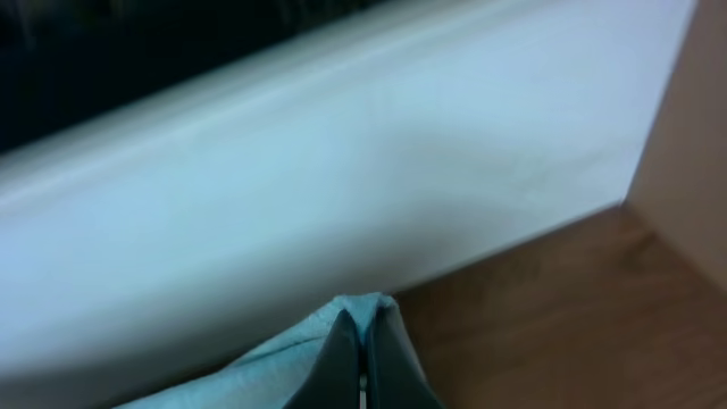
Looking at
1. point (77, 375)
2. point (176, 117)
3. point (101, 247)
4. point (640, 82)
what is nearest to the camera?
point (176, 117)

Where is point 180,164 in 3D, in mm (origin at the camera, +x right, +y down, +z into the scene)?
(-162, -35, 331)

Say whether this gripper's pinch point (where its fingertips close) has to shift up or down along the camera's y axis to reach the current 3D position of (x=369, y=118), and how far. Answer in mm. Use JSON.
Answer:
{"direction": "up", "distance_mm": 114}

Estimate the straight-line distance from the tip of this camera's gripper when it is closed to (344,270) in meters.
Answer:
0.395

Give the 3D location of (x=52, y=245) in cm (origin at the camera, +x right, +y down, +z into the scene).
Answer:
(-29.7, 4.2, 35.3)

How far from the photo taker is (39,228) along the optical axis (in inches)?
13.28

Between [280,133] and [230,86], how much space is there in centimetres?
5.8

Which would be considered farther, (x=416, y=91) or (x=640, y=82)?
(x=640, y=82)

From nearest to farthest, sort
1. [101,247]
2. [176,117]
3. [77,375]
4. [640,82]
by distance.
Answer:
[176,117]
[101,247]
[640,82]
[77,375]

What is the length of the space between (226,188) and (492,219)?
0.342 m

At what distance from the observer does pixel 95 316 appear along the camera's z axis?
0.425m

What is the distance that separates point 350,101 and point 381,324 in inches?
10.98

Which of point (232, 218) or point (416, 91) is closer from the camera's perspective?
point (416, 91)

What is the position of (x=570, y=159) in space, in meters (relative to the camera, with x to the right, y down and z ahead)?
(0.264, -0.054, 0.459)

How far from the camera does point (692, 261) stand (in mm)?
477

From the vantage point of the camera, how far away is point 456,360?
18.85 inches

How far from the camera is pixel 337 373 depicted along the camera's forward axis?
62 mm

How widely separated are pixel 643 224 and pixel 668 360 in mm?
197

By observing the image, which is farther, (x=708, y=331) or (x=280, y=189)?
(x=708, y=331)

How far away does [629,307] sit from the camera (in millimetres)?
465

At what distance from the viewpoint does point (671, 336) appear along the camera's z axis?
1.419ft

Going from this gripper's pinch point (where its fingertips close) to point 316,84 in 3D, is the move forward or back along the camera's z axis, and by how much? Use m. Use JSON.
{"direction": "forward", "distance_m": 0.224}

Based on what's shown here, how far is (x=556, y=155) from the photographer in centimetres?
44.6

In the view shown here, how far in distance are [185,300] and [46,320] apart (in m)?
0.147

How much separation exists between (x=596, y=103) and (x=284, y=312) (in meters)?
0.466

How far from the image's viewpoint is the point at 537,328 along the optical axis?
478 millimetres

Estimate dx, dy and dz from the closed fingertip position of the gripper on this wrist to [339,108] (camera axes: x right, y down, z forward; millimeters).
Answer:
(-19, -120, 240)
